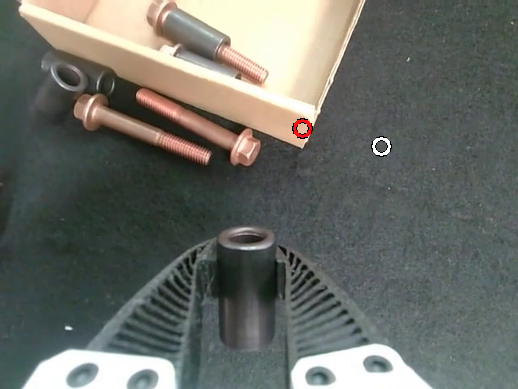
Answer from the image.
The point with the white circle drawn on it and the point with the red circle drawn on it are 5.5cm apart.
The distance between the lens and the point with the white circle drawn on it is 20.6cm.
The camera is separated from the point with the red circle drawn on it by 17.8cm.
